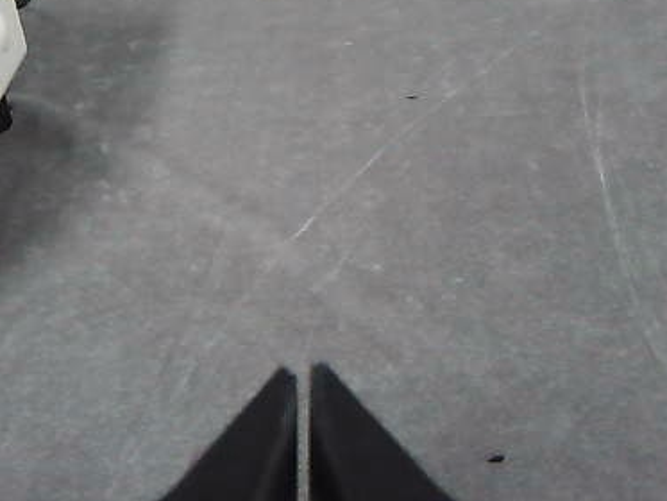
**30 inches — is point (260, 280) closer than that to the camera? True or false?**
true

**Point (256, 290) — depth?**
Somewhere near 31.7 centimetres.

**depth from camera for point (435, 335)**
Roughly 29.4 centimetres from the viewpoint.

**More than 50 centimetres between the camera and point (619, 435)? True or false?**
false

